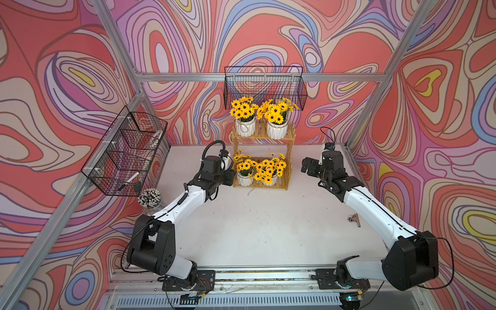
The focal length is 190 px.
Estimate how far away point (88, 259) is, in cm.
64.7
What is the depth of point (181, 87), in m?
0.971
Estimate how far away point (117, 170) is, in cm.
75.2
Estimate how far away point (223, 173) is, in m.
0.781
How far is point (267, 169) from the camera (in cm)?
88.1
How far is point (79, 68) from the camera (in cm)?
62.6
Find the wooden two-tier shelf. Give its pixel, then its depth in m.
(260, 160), 0.899 m
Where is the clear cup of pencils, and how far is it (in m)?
(150, 199), 0.771 m
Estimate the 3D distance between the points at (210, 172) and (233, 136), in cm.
27.3
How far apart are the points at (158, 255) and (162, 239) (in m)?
0.039
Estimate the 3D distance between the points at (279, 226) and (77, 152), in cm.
82.0
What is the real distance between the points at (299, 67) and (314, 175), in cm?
52.5
